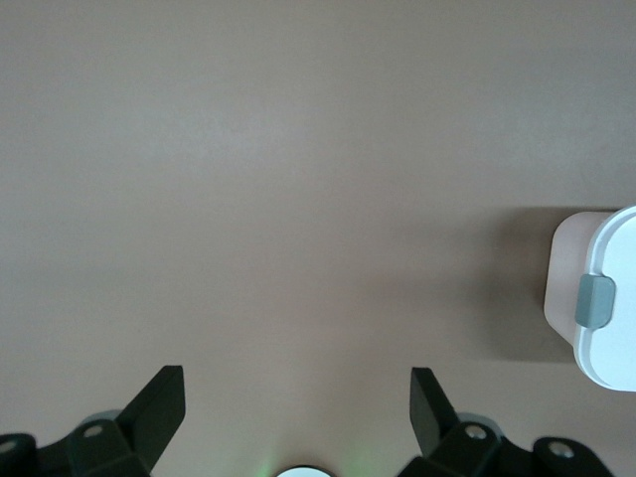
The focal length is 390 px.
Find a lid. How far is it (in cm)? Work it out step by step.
Pixel: (606, 305)
Endpoints: (605, 222), (605, 386)
Span in the image = 386 − 222 = 164 px
Actual span ≈ 20.7 cm
Distance = focal length × actual span ÷ span in the image = 390 × 20.7 ÷ 164 = 49.2 cm
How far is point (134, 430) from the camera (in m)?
0.12
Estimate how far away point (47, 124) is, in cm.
60.9
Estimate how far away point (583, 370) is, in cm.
48.5
